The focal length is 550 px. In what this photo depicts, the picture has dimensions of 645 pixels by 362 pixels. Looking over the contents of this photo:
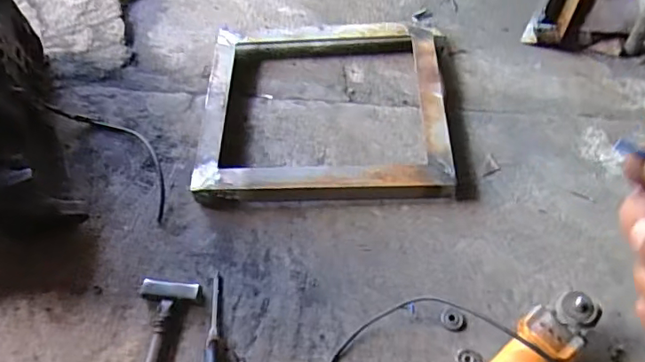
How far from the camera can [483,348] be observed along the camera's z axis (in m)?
0.716

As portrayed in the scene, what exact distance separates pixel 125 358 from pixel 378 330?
34.0cm

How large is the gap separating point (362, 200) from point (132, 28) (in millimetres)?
633

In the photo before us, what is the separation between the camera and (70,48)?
1096 millimetres

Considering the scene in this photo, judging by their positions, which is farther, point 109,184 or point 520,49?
point 520,49

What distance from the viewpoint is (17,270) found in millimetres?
799

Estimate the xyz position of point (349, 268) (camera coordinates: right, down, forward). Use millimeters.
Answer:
(39, 126, 792)

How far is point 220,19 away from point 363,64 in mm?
325

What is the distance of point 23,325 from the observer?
2.529 ft

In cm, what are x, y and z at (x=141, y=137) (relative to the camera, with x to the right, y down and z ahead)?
(-30.8, -7.3, 93.6)

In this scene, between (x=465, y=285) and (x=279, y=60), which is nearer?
(x=465, y=285)

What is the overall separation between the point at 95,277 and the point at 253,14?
61.8 centimetres

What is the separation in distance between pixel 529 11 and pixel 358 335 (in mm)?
739

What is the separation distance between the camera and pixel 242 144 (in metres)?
0.924

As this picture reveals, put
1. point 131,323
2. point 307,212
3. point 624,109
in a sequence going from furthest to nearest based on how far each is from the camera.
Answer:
point 624,109, point 307,212, point 131,323

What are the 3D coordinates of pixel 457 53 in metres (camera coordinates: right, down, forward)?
(0.254, -0.239, 1.029)

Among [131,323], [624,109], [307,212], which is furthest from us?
[624,109]

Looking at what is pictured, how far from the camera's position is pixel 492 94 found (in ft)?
3.202

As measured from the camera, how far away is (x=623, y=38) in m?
1.008

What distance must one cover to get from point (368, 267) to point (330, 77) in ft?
1.286

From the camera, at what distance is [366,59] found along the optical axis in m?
1.049

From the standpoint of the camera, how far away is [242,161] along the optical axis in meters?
0.911

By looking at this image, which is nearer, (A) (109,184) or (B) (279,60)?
(A) (109,184)
